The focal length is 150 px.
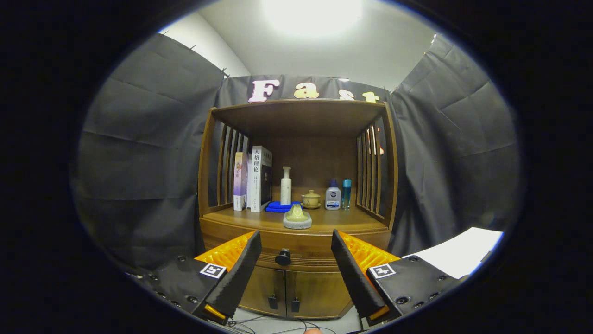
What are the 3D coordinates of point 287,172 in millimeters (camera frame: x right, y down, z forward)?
(-52, -5, 614)

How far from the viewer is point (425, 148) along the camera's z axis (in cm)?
84.9

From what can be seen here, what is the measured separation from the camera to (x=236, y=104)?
1.18m

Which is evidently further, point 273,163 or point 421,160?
point 421,160

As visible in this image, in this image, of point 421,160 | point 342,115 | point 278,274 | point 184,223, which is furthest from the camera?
point 421,160

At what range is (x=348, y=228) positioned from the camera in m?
0.36

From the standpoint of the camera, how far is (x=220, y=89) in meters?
1.14

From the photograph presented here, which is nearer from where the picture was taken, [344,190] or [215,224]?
[215,224]

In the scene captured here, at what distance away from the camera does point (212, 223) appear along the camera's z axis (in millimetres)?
356

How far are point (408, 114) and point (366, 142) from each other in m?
1.08

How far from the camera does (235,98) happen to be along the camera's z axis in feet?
3.91

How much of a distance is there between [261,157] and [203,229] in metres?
0.34

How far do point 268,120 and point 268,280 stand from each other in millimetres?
605

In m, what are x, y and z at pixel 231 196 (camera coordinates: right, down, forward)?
(-0.267, 0.103, 0.541)

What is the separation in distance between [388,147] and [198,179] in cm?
53.9

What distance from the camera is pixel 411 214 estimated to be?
33.03 inches

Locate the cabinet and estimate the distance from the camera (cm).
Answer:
[297,232], 34.2 cm

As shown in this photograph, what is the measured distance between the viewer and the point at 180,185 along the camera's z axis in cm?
73.7
